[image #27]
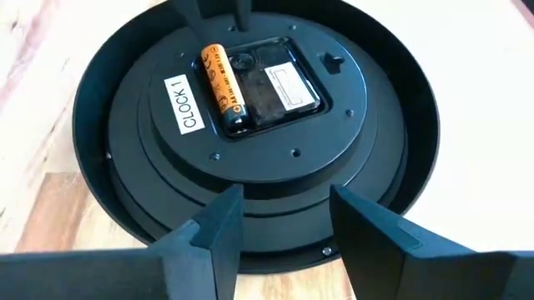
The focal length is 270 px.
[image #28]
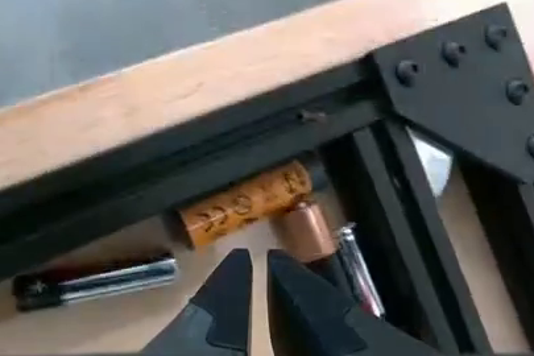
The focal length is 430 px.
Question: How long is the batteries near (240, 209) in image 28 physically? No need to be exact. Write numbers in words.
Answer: four centimetres

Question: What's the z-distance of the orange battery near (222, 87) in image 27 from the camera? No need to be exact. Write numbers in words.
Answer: fifteen centimetres

